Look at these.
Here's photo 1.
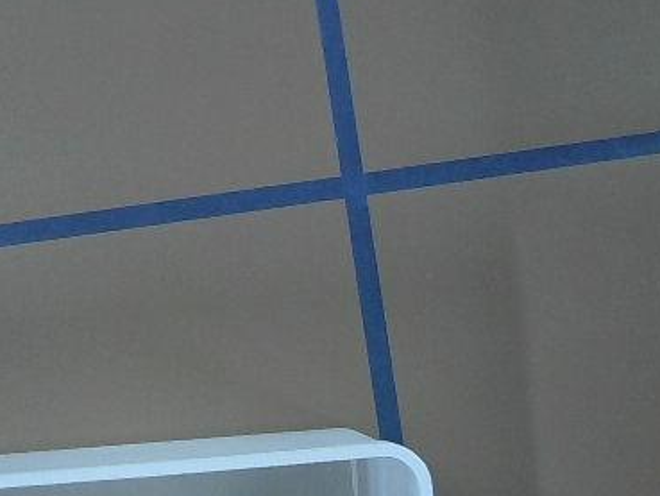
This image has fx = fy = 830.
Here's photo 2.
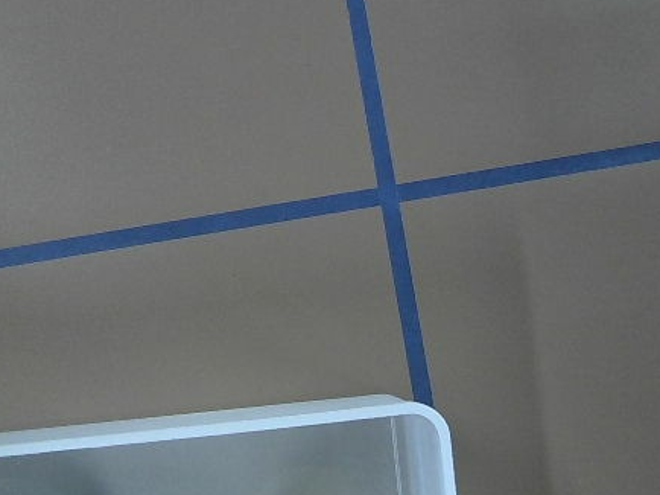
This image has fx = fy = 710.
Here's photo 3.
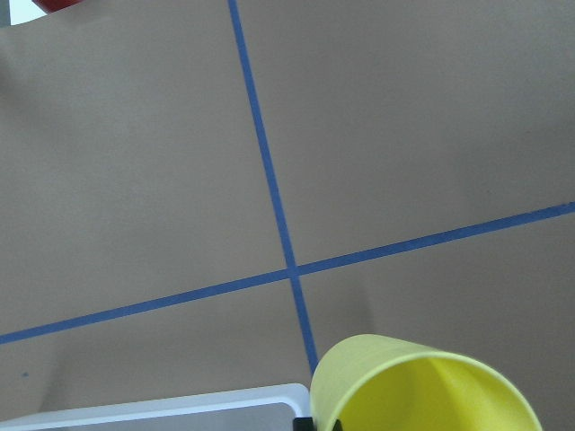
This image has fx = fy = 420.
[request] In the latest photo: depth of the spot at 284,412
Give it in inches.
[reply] That's 15.7 inches.
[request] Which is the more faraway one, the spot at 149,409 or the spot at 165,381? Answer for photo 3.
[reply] I think the spot at 165,381.
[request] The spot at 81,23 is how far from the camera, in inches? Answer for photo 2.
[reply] Roughly 15.5 inches.
